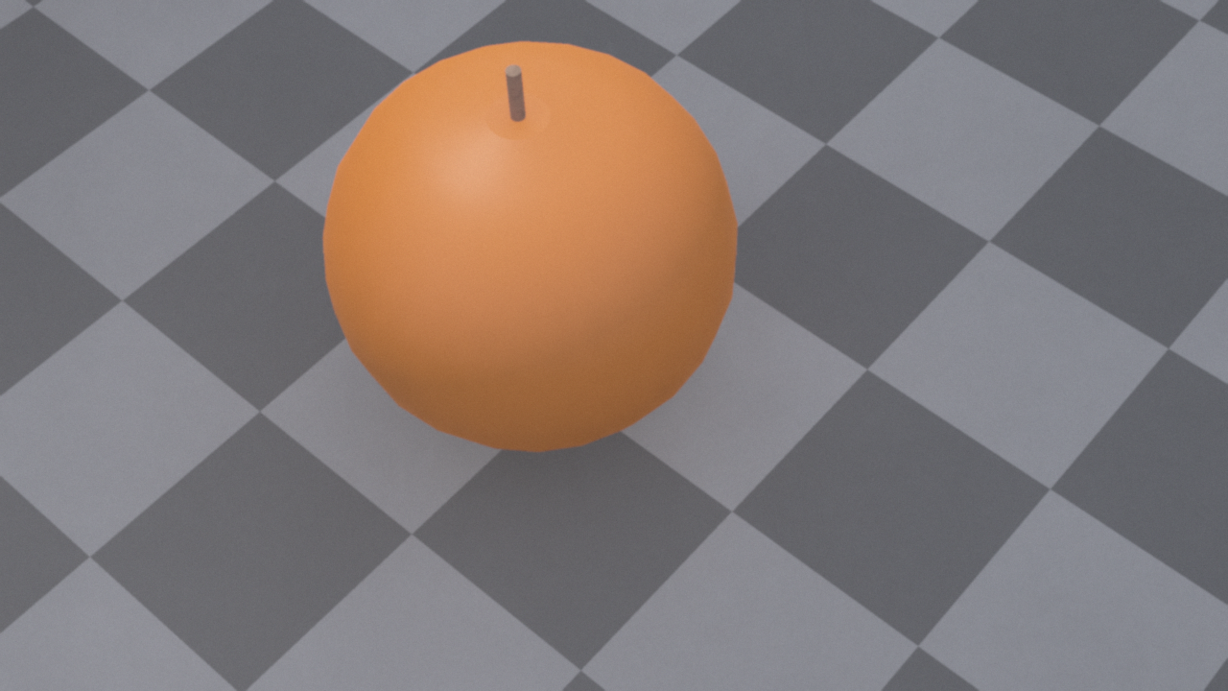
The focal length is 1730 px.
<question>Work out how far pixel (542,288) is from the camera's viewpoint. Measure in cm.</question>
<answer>26.7 cm</answer>
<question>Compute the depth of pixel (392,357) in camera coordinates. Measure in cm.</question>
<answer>28.0 cm</answer>
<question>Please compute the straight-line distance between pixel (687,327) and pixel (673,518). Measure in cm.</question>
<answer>4.2 cm</answer>
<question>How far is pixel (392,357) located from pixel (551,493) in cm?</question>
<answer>4.6 cm</answer>
